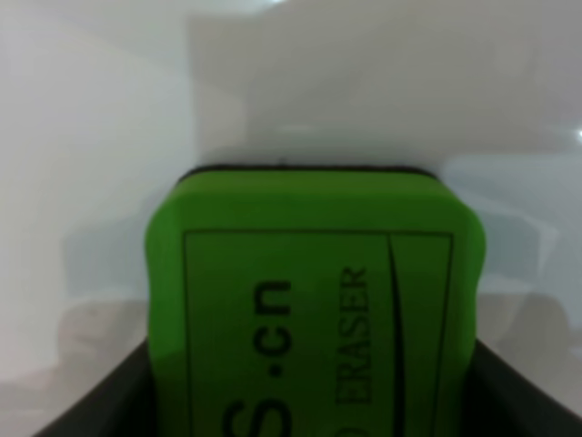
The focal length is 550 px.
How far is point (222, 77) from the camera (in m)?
0.10
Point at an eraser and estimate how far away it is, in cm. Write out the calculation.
Position in the image: (314, 301)
Opposite edges: (150, 301), (476, 301)
Size in the image = 476 - 150 = 326 px
Physical size ≈ 5.6 cm
Distance from the camera = focal length × physical size / size in the image = 550 × 5.6 / 326 = 9.4 cm
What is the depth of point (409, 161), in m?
0.11
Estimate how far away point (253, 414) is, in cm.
9.9
